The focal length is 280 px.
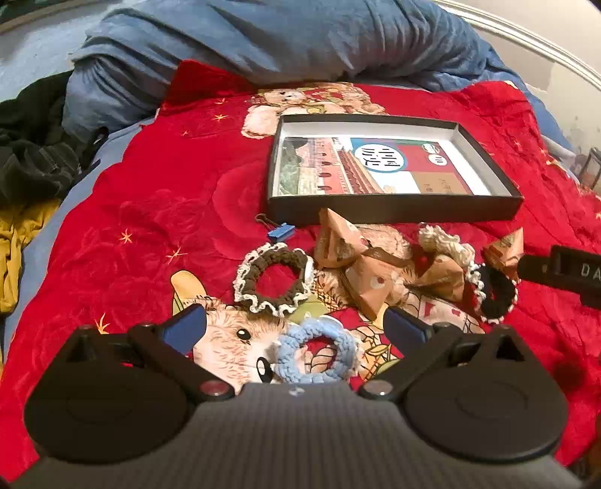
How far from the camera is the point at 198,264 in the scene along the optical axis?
26.2 centimetres

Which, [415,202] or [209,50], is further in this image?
[209,50]

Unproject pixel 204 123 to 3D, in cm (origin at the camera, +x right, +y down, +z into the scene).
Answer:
(-18.3, -22.7, 49.7)

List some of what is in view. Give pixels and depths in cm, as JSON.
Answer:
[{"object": "light-blue scrunchie", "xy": [313, 351], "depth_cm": 20.7}, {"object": "box", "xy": [390, 209], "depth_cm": 28.8}]

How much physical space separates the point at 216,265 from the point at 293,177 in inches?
6.45

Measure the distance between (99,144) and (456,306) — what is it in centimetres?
68.6

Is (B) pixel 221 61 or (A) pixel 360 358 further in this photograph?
(B) pixel 221 61

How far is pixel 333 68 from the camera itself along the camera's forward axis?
0.603m

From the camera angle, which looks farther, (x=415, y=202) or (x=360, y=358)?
(x=415, y=202)

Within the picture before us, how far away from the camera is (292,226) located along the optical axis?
0.298m

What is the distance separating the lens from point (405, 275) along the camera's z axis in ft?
0.837

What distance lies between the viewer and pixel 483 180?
1.166 ft

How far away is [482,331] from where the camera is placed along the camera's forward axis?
0.617 feet

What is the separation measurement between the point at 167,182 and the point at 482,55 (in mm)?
948

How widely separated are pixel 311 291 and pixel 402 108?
0.508 m

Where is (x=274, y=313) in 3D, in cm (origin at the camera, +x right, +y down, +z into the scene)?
(-1.8, 6.0, 22.0)

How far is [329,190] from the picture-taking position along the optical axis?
34.2 cm

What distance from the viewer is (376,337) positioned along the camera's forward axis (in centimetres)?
21.1
